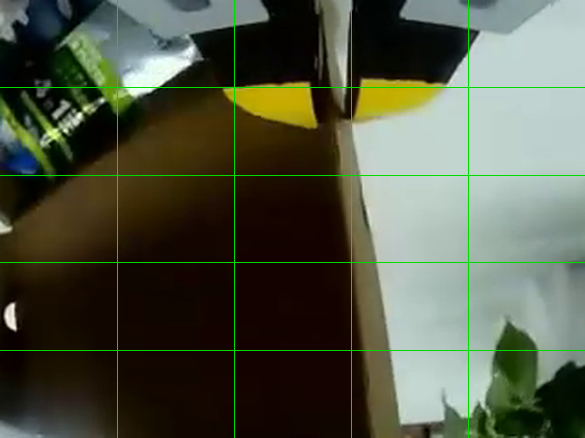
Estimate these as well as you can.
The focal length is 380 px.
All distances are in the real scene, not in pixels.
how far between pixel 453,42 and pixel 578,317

37.1 cm

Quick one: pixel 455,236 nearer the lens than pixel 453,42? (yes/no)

no

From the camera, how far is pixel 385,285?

41.9 cm

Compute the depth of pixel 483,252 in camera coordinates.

35.9 cm

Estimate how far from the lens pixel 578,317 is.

30.4 cm

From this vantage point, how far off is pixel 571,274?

34.7 cm

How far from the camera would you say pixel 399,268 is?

39.6 cm

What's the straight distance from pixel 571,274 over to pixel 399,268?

20.6 cm

